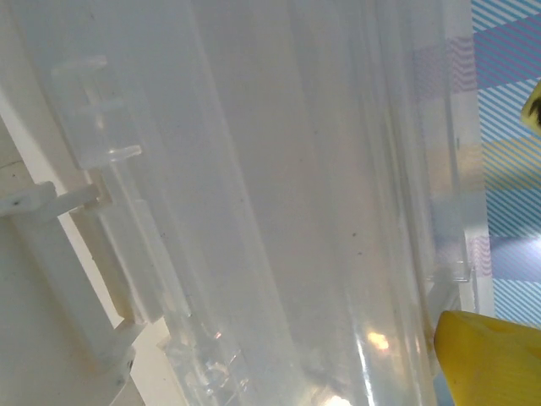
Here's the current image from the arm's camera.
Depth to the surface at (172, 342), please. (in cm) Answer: 16.7 cm
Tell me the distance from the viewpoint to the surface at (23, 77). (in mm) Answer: 122 mm
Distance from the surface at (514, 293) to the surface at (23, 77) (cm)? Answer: 77.1 cm
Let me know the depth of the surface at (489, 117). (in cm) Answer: 54.3 cm
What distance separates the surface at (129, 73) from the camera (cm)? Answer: 15.8 cm
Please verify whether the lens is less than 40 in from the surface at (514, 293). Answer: Yes
